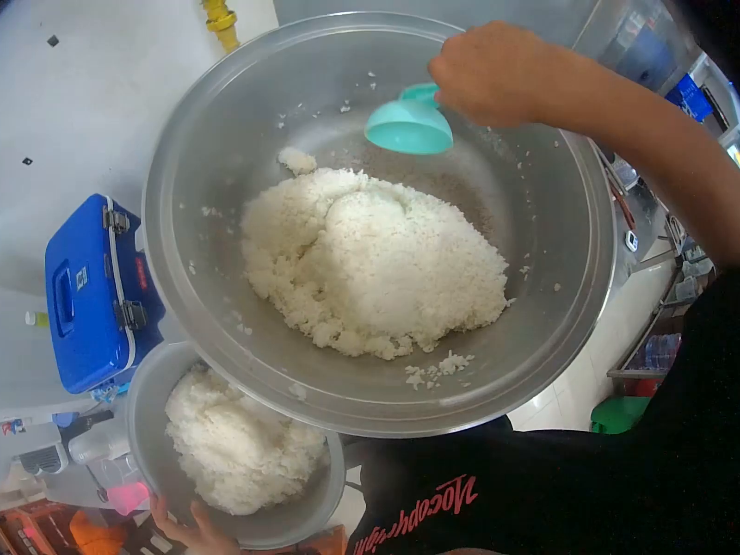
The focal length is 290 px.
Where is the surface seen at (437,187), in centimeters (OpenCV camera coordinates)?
(11.4, -14.8, 44.7)

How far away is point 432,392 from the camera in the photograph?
0.685ft

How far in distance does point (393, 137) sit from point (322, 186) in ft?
0.362

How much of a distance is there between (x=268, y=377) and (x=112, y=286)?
0.325 m

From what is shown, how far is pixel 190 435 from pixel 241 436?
0.313 ft

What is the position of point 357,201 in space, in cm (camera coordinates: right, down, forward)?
(-1.3, -8.8, 31.9)

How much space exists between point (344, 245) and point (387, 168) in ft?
0.639

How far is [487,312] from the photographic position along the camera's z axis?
1.124 ft

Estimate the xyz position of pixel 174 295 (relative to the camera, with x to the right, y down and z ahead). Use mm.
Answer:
(-160, 14, 193)

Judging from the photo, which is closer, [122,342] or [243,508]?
[122,342]

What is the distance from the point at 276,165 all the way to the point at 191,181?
7.27 inches

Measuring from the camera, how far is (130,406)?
29.0 centimetres

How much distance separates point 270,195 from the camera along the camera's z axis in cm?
34.8

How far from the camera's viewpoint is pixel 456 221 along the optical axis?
333mm

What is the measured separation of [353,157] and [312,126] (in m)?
0.088

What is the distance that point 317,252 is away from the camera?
13.21 inches

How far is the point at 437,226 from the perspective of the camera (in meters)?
0.329

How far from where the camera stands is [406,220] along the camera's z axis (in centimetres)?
32.2

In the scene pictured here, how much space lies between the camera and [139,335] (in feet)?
1.014
